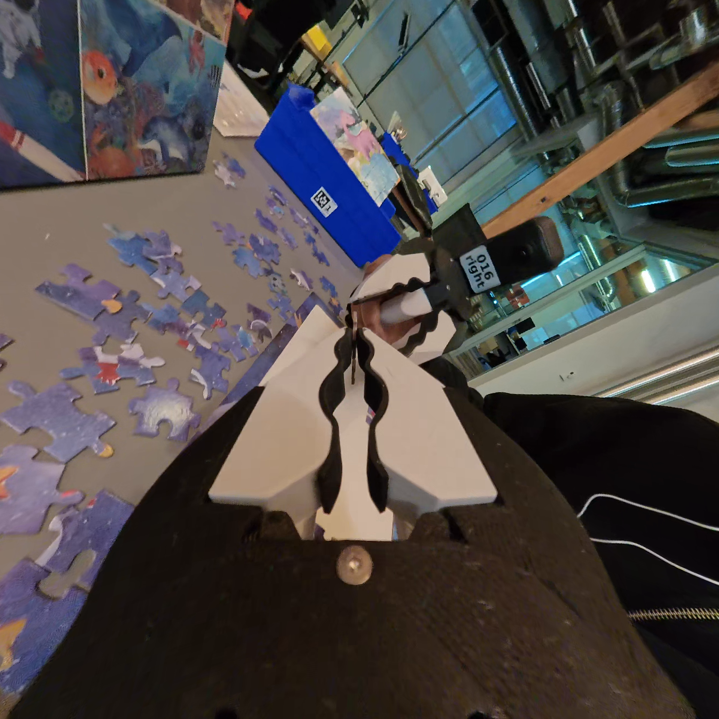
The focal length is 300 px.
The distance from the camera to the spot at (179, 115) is 10 inches.
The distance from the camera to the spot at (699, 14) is 71 inches.
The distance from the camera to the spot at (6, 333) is 6 inches.
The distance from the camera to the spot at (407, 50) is 181 inches.
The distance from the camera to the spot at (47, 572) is 5 inches.
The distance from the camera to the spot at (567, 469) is 13 inches.
